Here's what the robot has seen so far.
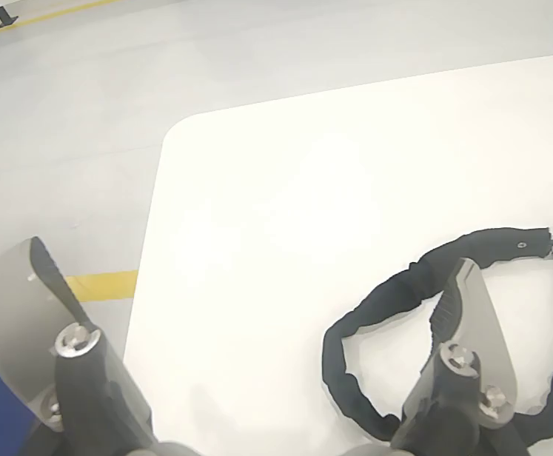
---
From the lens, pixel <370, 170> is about 41 centimetres away.
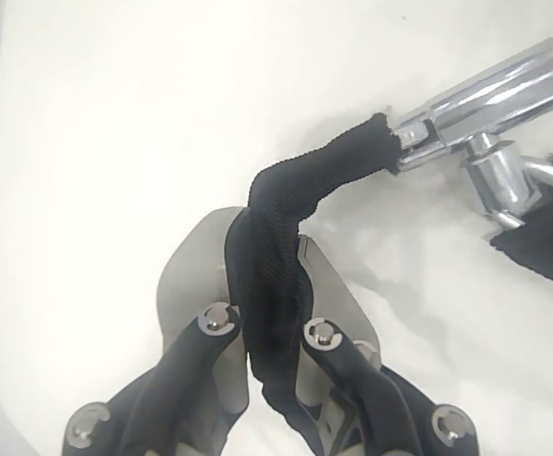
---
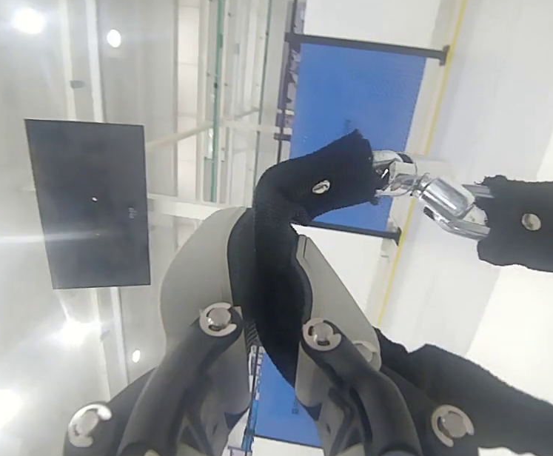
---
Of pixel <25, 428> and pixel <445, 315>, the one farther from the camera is pixel <25, 428>.
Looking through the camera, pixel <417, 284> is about 253 centimetres away.
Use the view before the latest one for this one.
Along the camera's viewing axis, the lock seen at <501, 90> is 10 centimetres out.
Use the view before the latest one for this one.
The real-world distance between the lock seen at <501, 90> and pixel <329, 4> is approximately 7 centimetres.
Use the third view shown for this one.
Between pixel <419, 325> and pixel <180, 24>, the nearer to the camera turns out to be pixel <419, 325>.
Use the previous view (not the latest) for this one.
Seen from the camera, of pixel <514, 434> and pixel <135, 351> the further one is pixel <135, 351>.
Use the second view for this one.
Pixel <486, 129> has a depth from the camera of 10 centimetres.
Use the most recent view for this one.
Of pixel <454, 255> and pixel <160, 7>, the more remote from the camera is pixel <160, 7>.
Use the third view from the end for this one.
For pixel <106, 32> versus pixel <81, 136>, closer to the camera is pixel <81, 136>.
